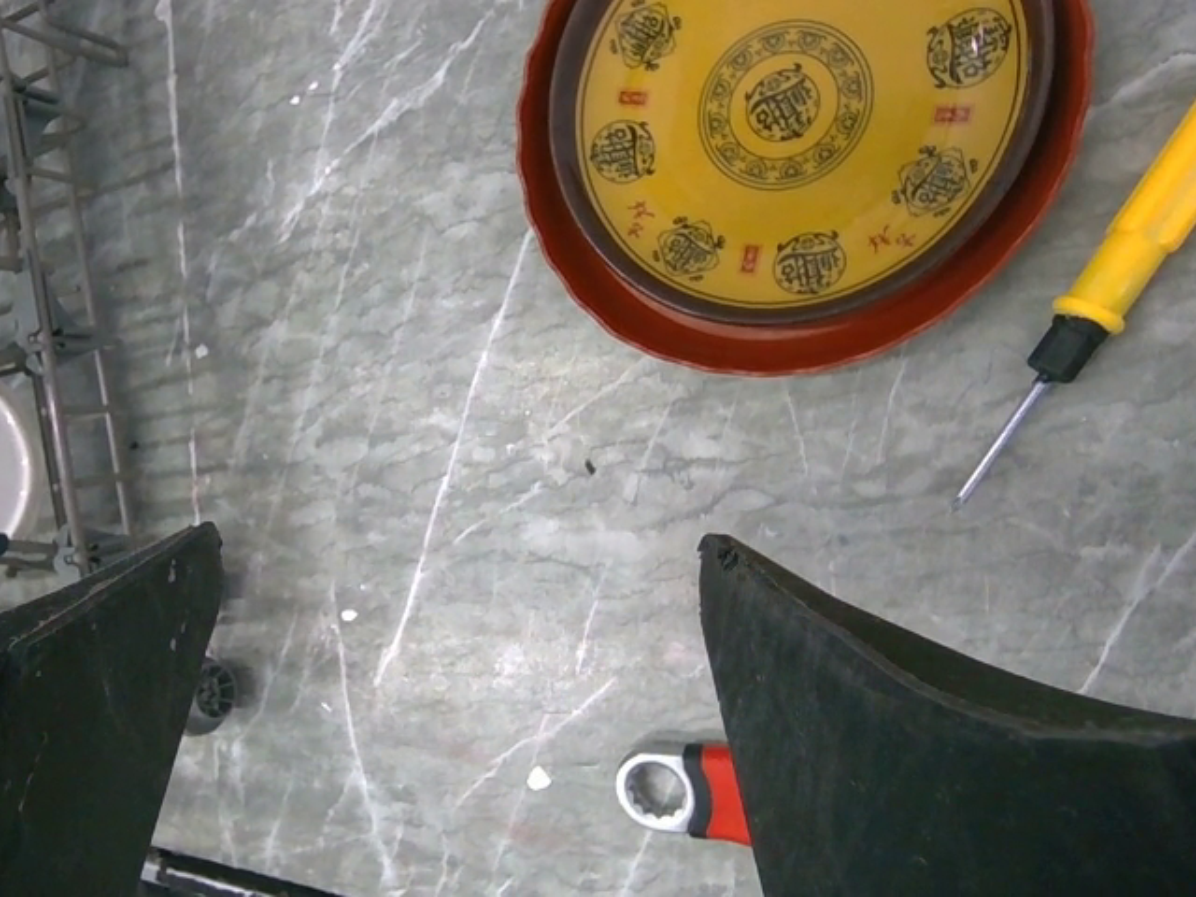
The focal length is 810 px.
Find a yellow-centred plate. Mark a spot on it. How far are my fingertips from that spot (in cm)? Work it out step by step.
Where the fingertips would meet: pixel (454, 547), depth ≈ 14.9 cm
Yellow-centred plate: pixel (793, 135), depth ≈ 26.9 cm
Forward = object depth - fingertip depth = 26.9 - 14.9 = 12.0 cm
Right of the fingertips ≈ 10.9 cm
Down from the fingertips ≈ -12.2 cm
Distance = √(forward² + right² + down²) = √(12.0² + 10.9² + (-12.2)²) = 20.3 cm
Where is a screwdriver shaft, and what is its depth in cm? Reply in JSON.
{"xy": [1039, 384], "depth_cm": 24.2}
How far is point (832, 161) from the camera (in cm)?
26.5
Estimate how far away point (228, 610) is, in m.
0.389
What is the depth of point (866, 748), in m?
0.082
